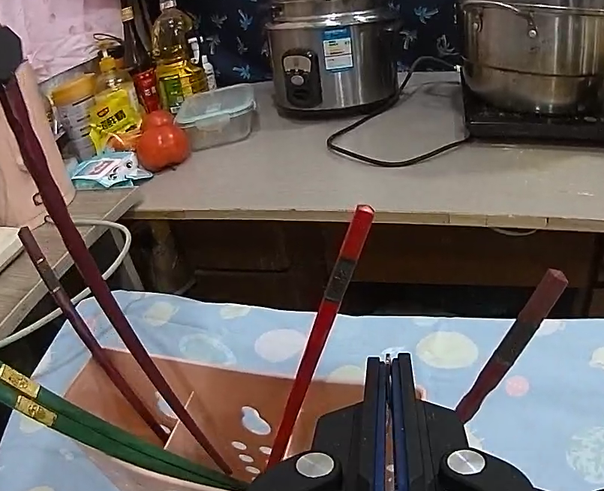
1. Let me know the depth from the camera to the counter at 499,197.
About 52.8cm
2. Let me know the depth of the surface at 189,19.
About 88.9cm
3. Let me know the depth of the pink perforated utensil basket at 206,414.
About 24.4cm
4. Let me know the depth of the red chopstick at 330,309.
About 18.3cm
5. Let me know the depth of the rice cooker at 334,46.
About 74.7cm
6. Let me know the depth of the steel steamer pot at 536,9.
About 51.7cm
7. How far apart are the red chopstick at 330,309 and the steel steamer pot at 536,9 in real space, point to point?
About 56.9cm
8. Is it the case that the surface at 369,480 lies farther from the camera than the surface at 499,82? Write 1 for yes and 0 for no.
0
